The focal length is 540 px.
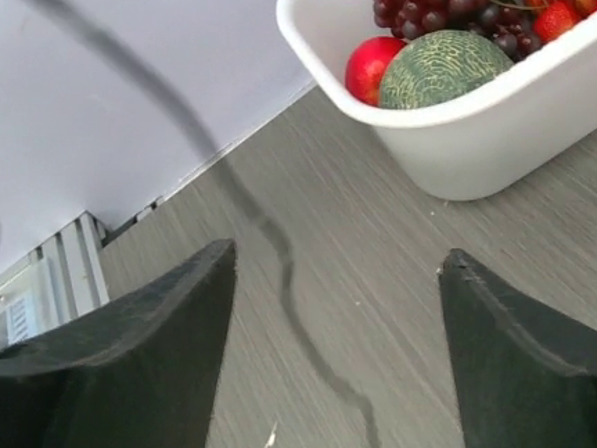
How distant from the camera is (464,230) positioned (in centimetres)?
44.6

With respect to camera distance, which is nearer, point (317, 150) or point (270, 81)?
point (317, 150)

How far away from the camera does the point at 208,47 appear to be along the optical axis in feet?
2.04

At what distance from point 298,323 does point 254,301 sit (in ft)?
0.18

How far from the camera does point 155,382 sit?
94 mm

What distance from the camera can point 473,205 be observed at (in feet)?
1.49

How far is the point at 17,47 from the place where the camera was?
549mm

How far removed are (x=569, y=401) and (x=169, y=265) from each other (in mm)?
548

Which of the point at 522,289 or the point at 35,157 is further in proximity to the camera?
the point at 35,157

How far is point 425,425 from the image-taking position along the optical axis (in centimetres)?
38.4

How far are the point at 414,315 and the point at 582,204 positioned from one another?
6.25 inches

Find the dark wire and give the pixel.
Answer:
(281, 278)

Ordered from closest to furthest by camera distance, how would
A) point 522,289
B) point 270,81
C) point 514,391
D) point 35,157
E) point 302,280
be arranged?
point 514,391, point 522,289, point 302,280, point 35,157, point 270,81

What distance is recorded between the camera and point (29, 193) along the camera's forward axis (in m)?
0.66

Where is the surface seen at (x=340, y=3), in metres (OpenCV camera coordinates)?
(0.040, -0.214, 0.515)

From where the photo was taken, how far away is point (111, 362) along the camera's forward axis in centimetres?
7.6

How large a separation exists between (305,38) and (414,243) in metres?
0.20

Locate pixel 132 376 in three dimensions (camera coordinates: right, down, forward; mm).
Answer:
(-24, 22, 84)
